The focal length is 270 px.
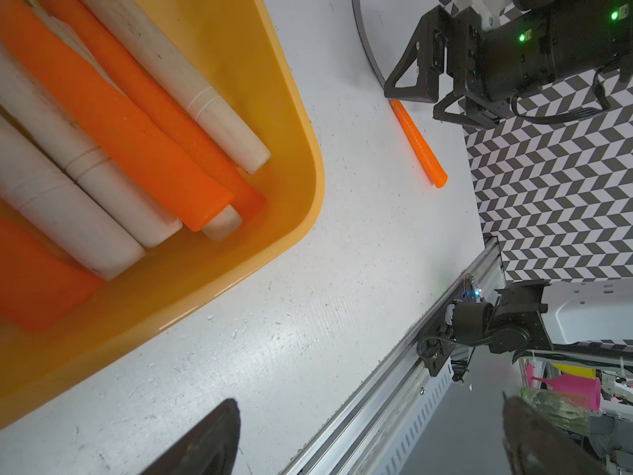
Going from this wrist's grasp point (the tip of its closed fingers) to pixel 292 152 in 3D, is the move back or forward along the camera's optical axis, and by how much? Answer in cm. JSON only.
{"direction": "forward", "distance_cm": 9.2}

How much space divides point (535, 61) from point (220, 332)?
0.330m

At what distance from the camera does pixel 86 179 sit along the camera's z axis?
15.1 cm

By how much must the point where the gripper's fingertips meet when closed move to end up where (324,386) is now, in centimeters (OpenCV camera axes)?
(-0.3, 8.8, 17.4)

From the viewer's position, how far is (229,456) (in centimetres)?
9.2

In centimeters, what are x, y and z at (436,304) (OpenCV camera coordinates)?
(19.9, 10.4, 41.1)

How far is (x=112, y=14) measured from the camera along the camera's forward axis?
6.38 inches

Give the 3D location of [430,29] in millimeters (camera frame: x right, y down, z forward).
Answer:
(108, -182, 244)

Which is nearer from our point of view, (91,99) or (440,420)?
(91,99)

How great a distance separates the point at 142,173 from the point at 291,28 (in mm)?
218

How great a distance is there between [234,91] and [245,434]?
24.0cm

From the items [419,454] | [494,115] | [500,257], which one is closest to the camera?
[494,115]

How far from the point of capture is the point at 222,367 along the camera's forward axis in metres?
0.207

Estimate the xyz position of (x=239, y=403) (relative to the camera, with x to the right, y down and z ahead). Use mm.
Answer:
(-58, 122, 212)

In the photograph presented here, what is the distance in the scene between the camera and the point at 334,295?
0.283 meters

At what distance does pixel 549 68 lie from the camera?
0.205 m

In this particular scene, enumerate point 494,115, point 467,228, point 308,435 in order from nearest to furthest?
1. point 308,435
2. point 494,115
3. point 467,228

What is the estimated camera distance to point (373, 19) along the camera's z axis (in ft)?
1.179

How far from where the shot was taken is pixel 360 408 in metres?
0.293

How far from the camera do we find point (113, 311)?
14.0cm

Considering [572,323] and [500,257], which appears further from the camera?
[500,257]

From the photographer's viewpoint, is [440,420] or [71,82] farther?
[440,420]

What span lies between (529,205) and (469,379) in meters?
0.369

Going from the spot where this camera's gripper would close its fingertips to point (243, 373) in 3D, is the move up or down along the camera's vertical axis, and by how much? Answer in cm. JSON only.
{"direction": "down", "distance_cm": 4.8}

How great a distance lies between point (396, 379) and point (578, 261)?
47.7cm

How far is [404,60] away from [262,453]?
0.369 meters

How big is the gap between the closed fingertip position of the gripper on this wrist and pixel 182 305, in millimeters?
79
